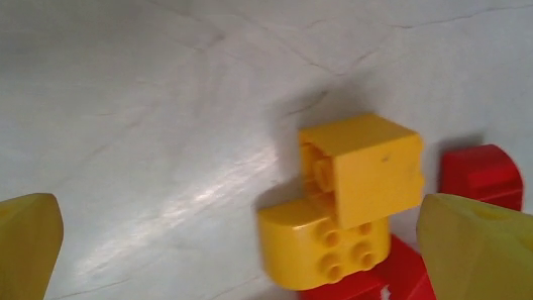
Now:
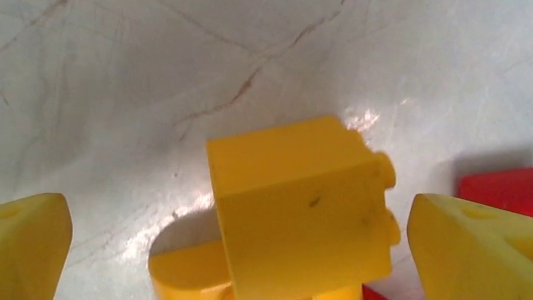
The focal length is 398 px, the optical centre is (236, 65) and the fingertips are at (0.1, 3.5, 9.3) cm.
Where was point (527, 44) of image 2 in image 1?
[479, 69]
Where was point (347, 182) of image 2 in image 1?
[402, 147]
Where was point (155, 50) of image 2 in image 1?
[273, 70]
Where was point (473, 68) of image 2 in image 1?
[451, 83]
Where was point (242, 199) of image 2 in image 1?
[348, 158]
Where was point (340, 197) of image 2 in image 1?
[398, 156]
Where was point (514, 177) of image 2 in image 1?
[474, 152]
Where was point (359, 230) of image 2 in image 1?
[407, 176]
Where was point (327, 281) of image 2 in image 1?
[390, 207]
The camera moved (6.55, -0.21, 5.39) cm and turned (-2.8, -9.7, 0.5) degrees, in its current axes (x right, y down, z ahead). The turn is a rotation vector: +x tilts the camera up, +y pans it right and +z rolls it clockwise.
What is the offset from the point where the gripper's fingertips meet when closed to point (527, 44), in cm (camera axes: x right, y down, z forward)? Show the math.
Same point in image 1: (479, 69)
Lens distortion: small
Corrected for the turn = (479, 69) rotated by (2.8, 9.7, -0.5) degrees = (584, 46)
Parallax in x = 584 − 527 = 57 px
Pixels from centre = 584 − 236 = 348 px
Depth = (focal length × move right − pixels from centre × move ahead) / parallax = (398 × 6.55 − 348 × 5.39) / 57 = (2606.9 − 1875.72) / 57 = 731.18 / 57 = 12.8 cm
Right of the camera = (x − centre x) × depth / focal length = (527 − 236) × 12.8 / 398 = 9.4 cm
Down from the camera = (y − centre y) × depth / focal length = (44 − 65) × 12.8 / 398 = -0.7 cm
From the fingertips = (right, down, depth) − fingertips = (9.4, -0.7, 12.8) − (0.1, 3.5, 9.3) = (9.3, -4.2, 3.5) cm
Would the fingertips close on that exact spot? no
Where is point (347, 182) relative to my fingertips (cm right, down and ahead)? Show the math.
Same point in image 1: (402, 147)
Lens distortion: small
Corrected for the turn = (402, 147) rotated by (2.8, 9.7, -0.5) degrees = (487, 132)
Parallax in x = 487 − 347 = 140 px
Pixels from centre = 487 − 236 = 251 px
Depth = (focal length × move right − pixels from centre × move ahead) / parallax = (398 × 6.55 − 251 × 5.39) / 140 = (2606.9 − 1352.89) / 140 = 1254.01 / 140 = 9.0 cm
Right of the camera = (x − centre x) × depth / focal length = (347 − 236) × 9.0 / 398 = 2.5 cm
Down from the camera = (y − centre y) × depth / focal length = (182 − 65) × 9.0 / 398 = 2.6 cm
From the fingertips = (right, down, depth) − fingertips = (2.5, 2.6, 9.0) − (0.1, 3.5, 9.3) = (2.4, -0.9, -0.3) cm
Would the fingertips close on that exact spot? maybe
